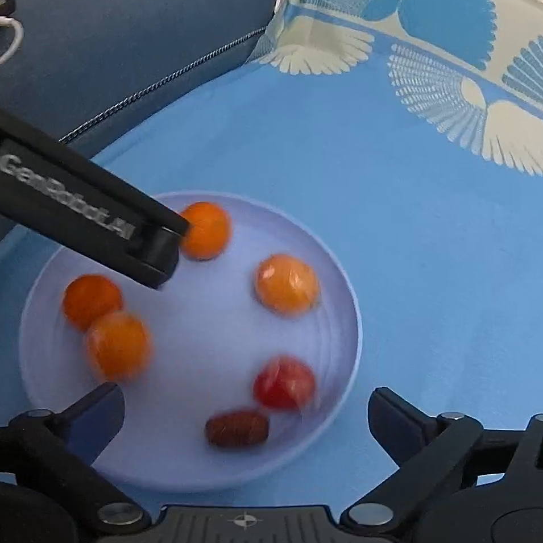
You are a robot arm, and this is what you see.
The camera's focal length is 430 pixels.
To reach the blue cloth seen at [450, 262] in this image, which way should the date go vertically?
up
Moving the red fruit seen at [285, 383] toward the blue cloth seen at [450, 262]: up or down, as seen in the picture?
up
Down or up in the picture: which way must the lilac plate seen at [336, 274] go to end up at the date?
down
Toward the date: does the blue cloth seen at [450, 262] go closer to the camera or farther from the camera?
closer
